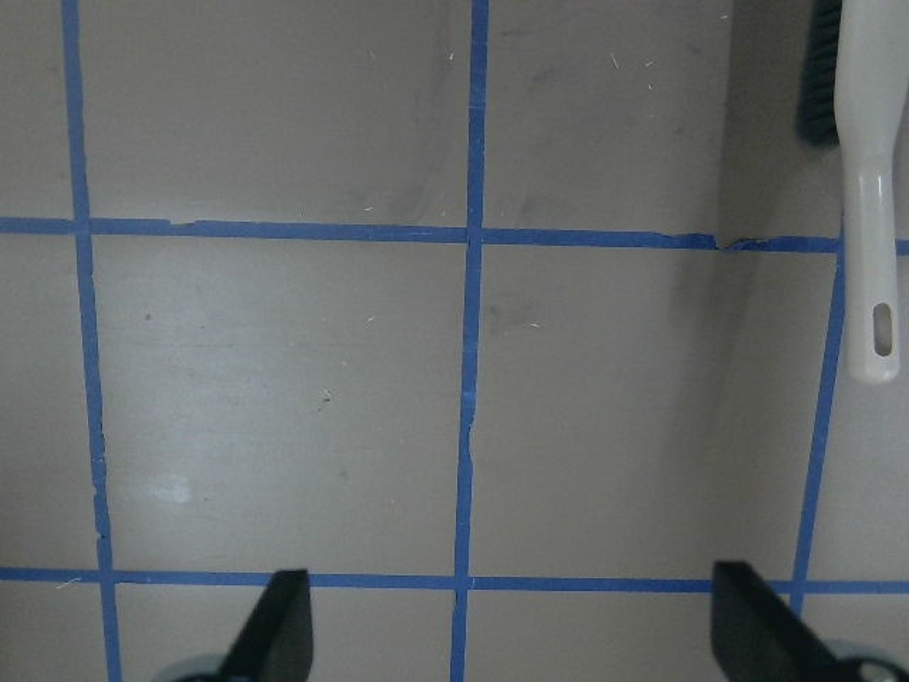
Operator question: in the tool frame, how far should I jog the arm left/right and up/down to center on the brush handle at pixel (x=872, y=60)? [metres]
0.205 m right; 0.187 m up
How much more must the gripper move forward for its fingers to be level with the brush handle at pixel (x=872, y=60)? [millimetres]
207 mm
